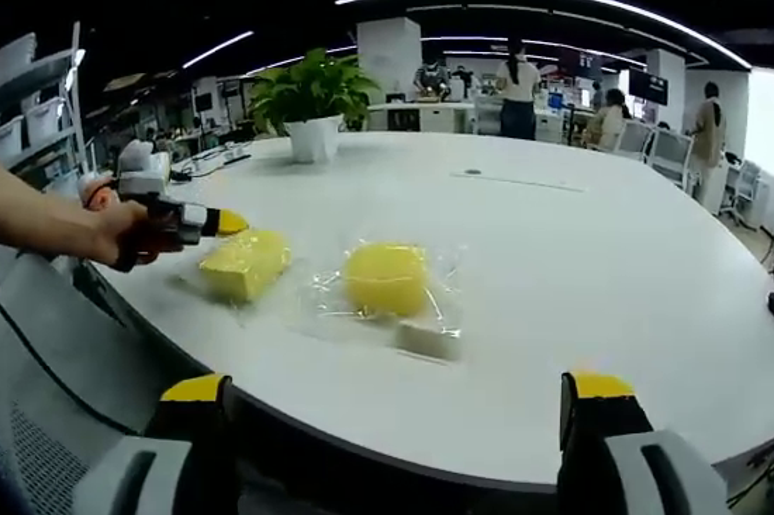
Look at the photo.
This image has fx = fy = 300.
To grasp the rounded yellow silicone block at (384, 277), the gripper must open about 3.0 in.
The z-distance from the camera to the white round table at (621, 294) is 10.2 in.
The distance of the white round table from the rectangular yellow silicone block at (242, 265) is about 16.1 in.
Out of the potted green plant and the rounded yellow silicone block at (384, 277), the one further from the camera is the potted green plant.
